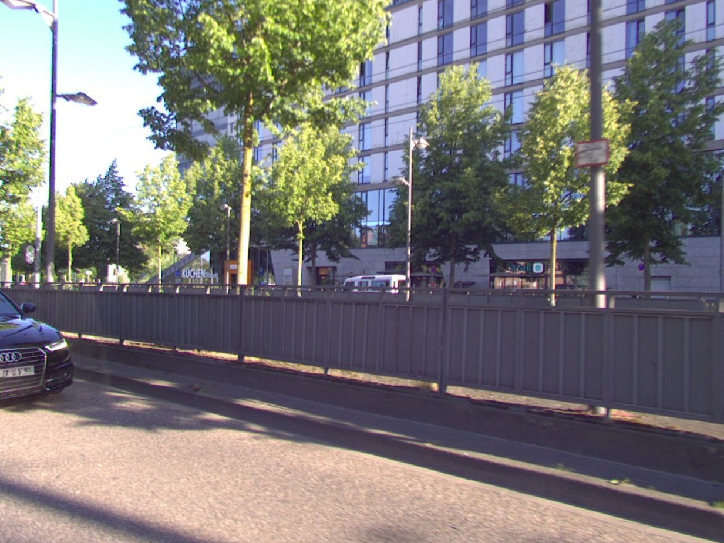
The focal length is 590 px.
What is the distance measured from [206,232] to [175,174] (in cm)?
1430

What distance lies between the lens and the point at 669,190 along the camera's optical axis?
25.9 meters

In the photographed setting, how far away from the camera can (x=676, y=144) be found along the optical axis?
81.7 ft

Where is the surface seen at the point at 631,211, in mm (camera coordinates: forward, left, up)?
(26469, -11798, 2560)

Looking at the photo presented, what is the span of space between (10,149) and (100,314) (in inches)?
363

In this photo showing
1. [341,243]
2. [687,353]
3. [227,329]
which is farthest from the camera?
[341,243]

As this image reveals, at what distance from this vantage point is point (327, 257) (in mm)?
55365

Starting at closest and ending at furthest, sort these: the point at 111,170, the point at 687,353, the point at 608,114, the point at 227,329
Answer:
the point at 687,353 < the point at 608,114 < the point at 227,329 < the point at 111,170

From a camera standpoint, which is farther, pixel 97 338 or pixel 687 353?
pixel 97 338

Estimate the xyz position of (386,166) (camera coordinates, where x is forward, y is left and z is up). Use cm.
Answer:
(5173, -210, 899)

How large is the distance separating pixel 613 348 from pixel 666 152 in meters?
23.9

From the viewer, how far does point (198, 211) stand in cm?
4171

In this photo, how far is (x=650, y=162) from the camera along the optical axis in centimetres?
2441

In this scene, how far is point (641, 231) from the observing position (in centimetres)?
2679

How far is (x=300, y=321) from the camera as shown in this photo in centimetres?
652

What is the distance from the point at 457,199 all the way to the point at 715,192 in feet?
36.0

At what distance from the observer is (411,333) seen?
5.60 m

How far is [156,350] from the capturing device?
27.0 feet

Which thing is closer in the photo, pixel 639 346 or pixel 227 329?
pixel 639 346

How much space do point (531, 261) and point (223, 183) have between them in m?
23.0

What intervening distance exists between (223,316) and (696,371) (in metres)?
5.12

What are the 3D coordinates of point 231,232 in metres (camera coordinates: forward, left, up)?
(41.91, 9.52, 2.77)
